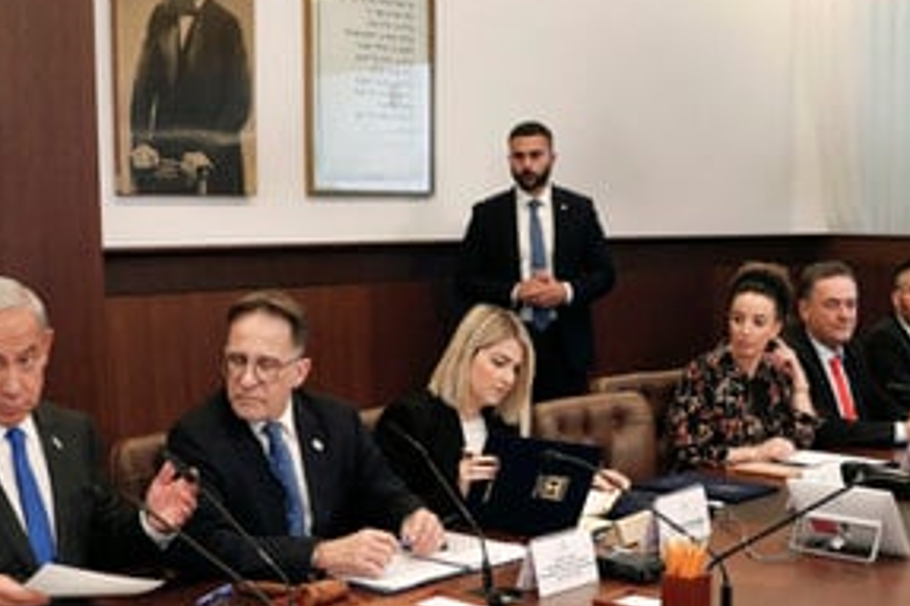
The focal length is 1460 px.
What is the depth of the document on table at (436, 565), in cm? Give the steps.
Edge pixels: (348, 581), (522, 551)
Actual span ~ 33.5 cm
Apparent span = sqrt((522 - 348)**2 + (581 - 551)**2) = 177 px
Distance = focal length * actual span / apparent span = 1460 * 33.5 / 177 = 276.3 cm
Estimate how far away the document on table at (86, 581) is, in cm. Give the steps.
Edge pixels: (25, 582), (164, 582)
Actual span ~ 19.9 cm
Apparent span = 164 - 25 = 139 px
Distance = focal length * actual span / apparent span = 1460 * 19.9 / 139 = 209.0 cm
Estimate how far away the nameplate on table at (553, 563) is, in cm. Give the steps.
Edge pixels: (517, 581), (597, 560)
Actual span ~ 14.5 cm
Apparent span = sqrt((597 - 517)**2 + (581 - 560)**2) = 83 px
Distance = focal length * actual span / apparent span = 1460 * 14.5 / 83 = 255.1 cm
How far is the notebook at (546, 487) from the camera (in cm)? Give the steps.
Edge pixels: (475, 498), (588, 498)
Actual span ~ 23.4 cm
Apparent span = 588 - 475 = 113 px
Distance = focal length * actual span / apparent span = 1460 * 23.4 / 113 = 302.3 cm
